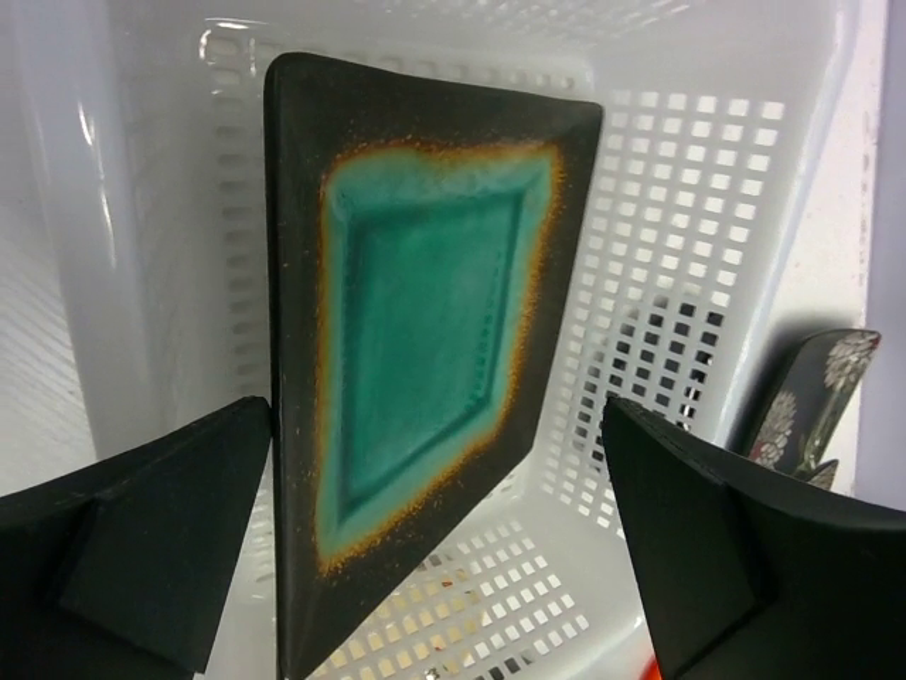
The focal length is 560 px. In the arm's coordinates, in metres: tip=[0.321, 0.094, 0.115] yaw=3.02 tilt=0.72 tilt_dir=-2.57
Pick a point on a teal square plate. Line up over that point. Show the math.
Teal square plate: at (426, 199)
Spot straight below the gripper: (368, 353)
Error right in the picture ≈ 0.028 m
Error up in the picture ≈ 0.046 m
Picture right, in the arm's axes = (cos(yaw), sin(yaw)) = (cos(3.02), sin(3.02)) = (-0.993, 0.121)
Picture up, in the arm's axes = (-sin(yaw), cos(yaw)) = (-0.121, -0.993)
Move = error right × picture right + error up × picture up = 0.028 × (-0.993, 0.121) + 0.046 × (-0.121, -0.993) = (-0.033, -0.042) m
Target = tip + move = (0.321, 0.094) + (-0.033, -0.042) = (0.288, 0.052) m
Length of the move = √((-0.033)² + (-0.042)²) = 0.053 m
Lined up to begin with (within 0.02 m)? 0.053 ≥ 0.02, so no
